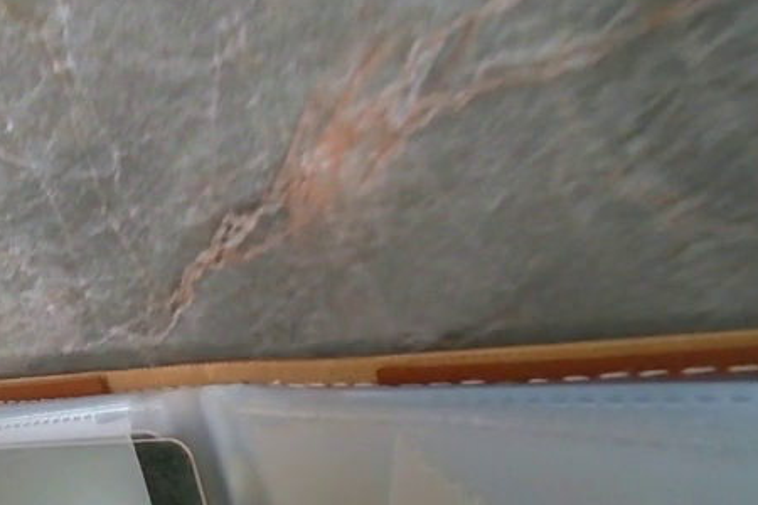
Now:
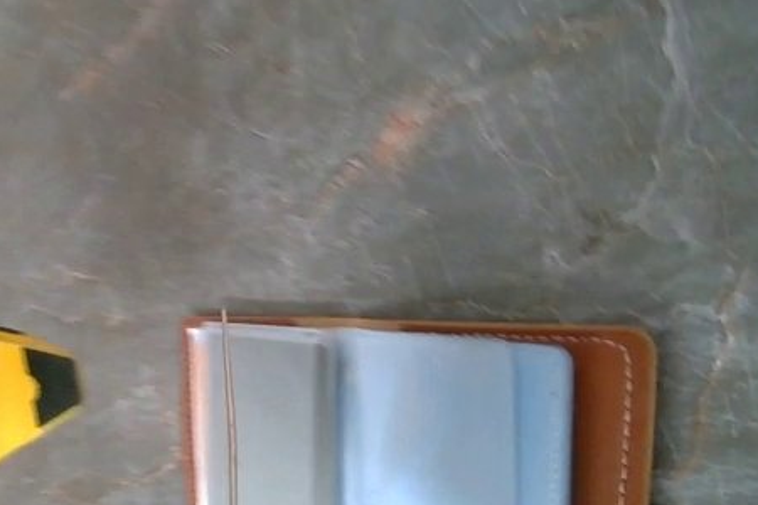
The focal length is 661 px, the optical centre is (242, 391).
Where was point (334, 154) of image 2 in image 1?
[184, 201]
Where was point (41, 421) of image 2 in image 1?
moved
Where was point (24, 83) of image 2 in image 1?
out of view
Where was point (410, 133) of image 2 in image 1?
[375, 154]
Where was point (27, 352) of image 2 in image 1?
moved
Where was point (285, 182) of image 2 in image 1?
[84, 259]
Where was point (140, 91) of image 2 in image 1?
out of view
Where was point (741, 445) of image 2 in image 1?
out of view
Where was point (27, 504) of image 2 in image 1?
out of view
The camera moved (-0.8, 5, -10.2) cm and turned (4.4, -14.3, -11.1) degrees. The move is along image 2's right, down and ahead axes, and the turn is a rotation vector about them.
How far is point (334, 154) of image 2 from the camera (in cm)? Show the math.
Same point in image 1: (184, 201)
Lens distortion: small
Without the rotation = (184, 201) rotated by (-4.4, 14.3, 11.1) degrees = (382, 261)
Shift in y = 261 − 154 = 107 px
Pixels from centre = 261 − 391 = -130 px
Depth = (focal length × move down − pixels from centre × move ahead) / shift = (661 × 5 − (-130) × (-10.2)) / 107 = (3305 − 1326) / 107 = 1979 / 107 = 18.5 cm
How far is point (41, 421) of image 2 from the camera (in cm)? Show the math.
Same point in image 1: it moved, so can't triangulate
Estimated depth ≈ 19.2 cm
